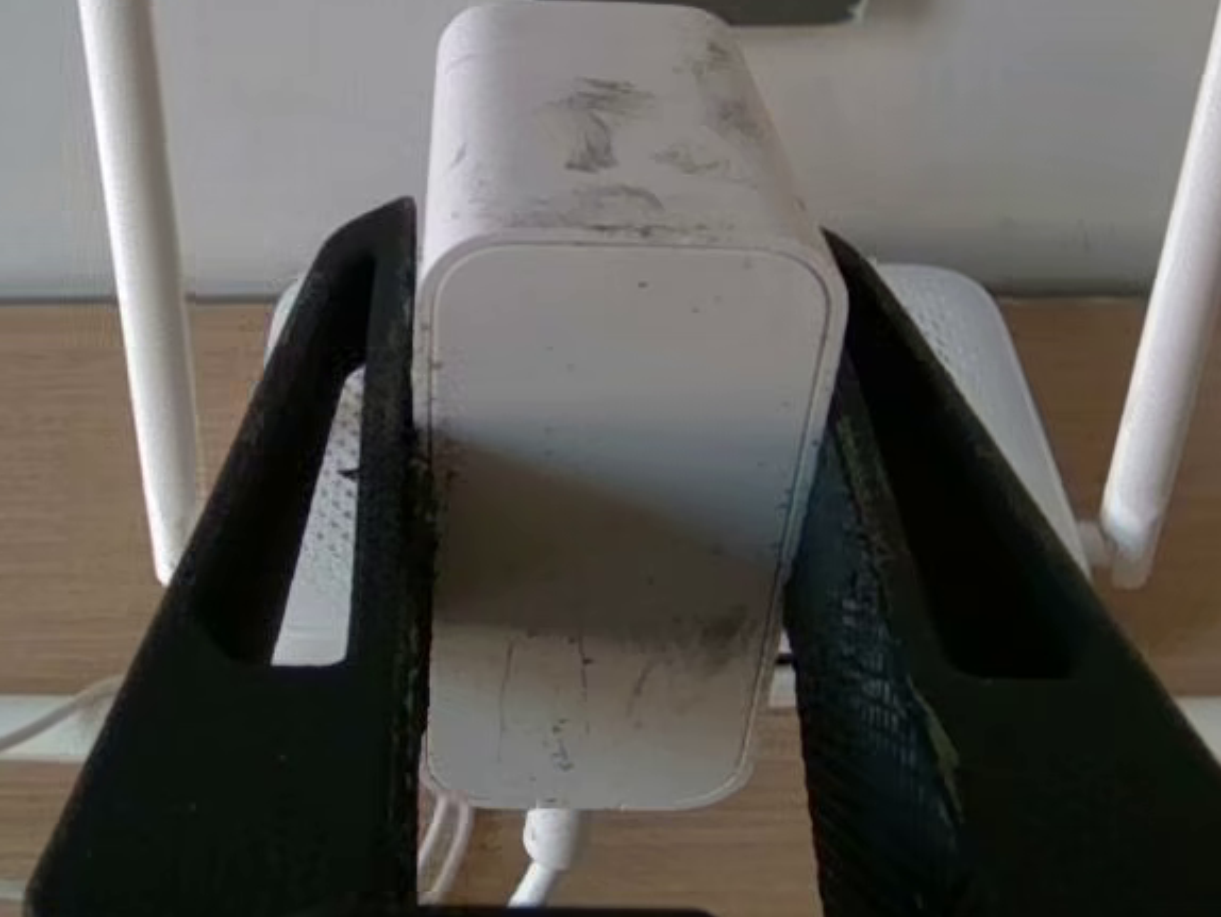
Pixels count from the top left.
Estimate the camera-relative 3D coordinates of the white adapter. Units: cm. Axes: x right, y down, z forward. 1.1, -0.1, 9.2
